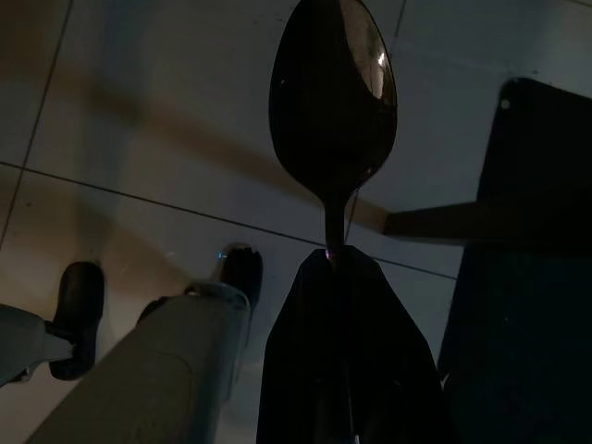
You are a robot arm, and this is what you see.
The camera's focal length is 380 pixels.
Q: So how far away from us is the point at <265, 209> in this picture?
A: About 65.9 centimetres
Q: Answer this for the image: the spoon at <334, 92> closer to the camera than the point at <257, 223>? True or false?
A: True
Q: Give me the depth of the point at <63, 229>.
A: About 63.2 centimetres
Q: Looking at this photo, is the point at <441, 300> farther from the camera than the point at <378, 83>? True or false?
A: True
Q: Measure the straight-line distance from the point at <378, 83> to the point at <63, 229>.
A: About 67.5 centimetres
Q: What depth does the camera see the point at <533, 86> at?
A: About 68.6 centimetres
